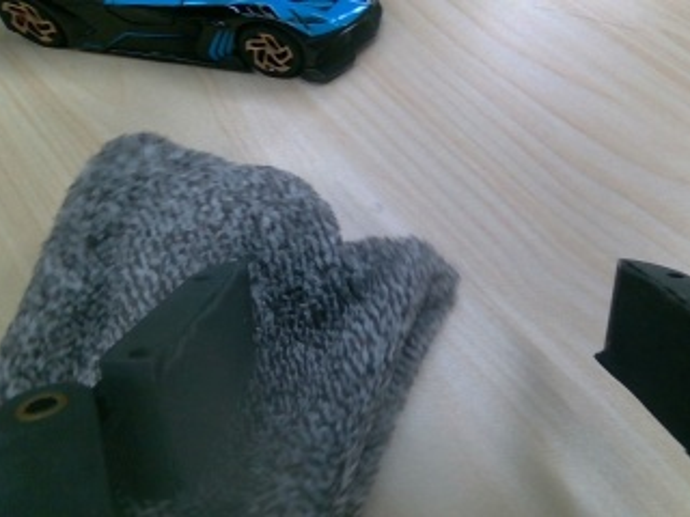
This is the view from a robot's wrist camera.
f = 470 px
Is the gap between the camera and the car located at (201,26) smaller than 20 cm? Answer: Yes.
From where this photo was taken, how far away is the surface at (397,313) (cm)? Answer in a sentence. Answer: From where the picture was taken, the surface at (397,313) is about 10.0 cm away.
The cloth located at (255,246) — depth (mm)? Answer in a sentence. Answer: The estimated depth of the cloth located at (255,246) from the camera is 99 mm.
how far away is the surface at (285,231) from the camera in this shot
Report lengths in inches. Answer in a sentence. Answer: Along the camera's viewing axis, the surface at (285,231) is 3.9 in out.
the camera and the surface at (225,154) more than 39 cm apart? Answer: No.
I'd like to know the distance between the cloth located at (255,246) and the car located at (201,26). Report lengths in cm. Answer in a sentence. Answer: In the real scene, the cloth located at (255,246) and the car located at (201,26) are separated by 10.6 cm, point to point.
